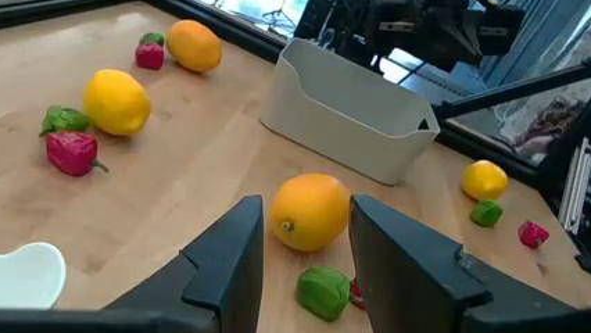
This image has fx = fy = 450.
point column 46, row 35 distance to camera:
18.3 inches
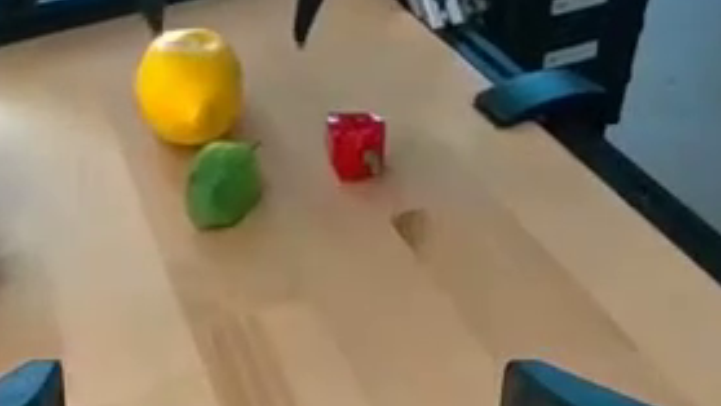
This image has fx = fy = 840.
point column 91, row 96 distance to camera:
17.2 inches
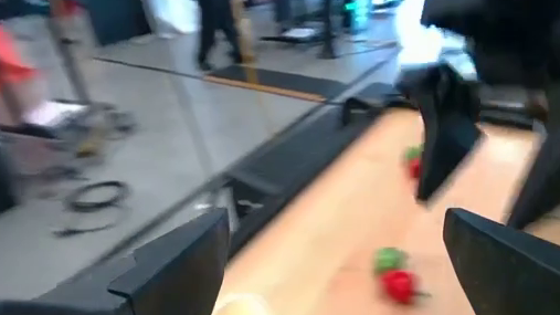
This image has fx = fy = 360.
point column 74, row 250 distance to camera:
69.2 inches
